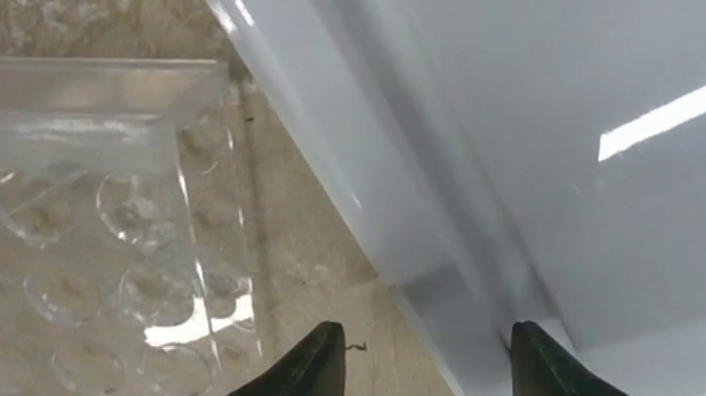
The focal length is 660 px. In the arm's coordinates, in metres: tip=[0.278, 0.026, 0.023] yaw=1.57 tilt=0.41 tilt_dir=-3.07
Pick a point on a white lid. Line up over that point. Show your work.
White lid: at (628, 76)
Going straight down, the gripper lands at: (427, 329)
Offset right in the image ≈ 0.037 m
Offset up in the image ≈ 0.058 m
Image right, in the arm's axes = (cos(yaw), sin(yaw)) = (cos(1.57), sin(1.57)) = (0.001, 1.000)
Image up, in the arm's axes = (-sin(yaw), cos(yaw)) = (-1.000, 0.001)
Move = offset right × image right + offset up × image up = 0.037 × (0.001, 1.000) + 0.058 × (-1.000, 0.001) = (-0.058, 0.037) m
New position = tip + move = (0.278, 0.026) + (-0.058, 0.037) = (0.220, 0.063) m
Length of the move = √((-0.058)² + 0.037²) = 0.069 m
Lined up before the move (within 0.02 m)? 0.069 ≥ 0.02, so no
